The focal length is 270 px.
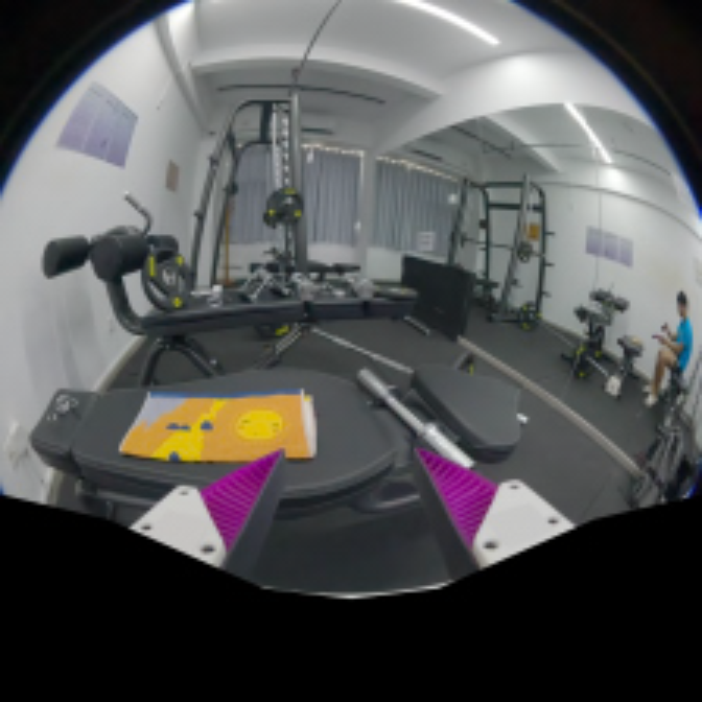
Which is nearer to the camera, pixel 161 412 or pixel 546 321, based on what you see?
pixel 161 412

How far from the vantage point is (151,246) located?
2.509ft

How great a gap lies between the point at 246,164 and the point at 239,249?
156.4cm

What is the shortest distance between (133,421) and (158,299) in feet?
1.84

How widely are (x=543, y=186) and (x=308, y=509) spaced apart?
5.52 m

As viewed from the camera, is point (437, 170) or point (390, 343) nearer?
point (390, 343)

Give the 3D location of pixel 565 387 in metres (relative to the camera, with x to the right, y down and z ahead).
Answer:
(1.858, 0.321, 1.813)

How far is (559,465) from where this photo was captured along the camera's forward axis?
3.365ft

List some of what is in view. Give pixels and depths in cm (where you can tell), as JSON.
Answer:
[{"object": "light-coloured bar", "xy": [402, 412], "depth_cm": 62.2}, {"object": "person", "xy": [675, 340]}, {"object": "dark bench", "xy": [111, 430]}, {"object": "orange-yellow towel", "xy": [220, 427], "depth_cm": 43.5}, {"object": "squat rack", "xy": [502, 252]}]

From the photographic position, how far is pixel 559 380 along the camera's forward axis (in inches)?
75.74

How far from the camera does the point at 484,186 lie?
413.1 cm

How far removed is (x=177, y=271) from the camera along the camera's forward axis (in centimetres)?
88.1

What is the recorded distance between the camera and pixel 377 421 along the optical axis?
543 mm

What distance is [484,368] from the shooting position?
2.09 meters

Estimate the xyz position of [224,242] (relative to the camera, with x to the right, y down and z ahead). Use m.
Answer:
(-2.180, -1.835, 4.084)

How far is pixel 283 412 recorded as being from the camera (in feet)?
1.65

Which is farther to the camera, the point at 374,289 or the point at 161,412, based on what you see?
the point at 374,289

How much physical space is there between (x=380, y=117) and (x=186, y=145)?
3.27 meters
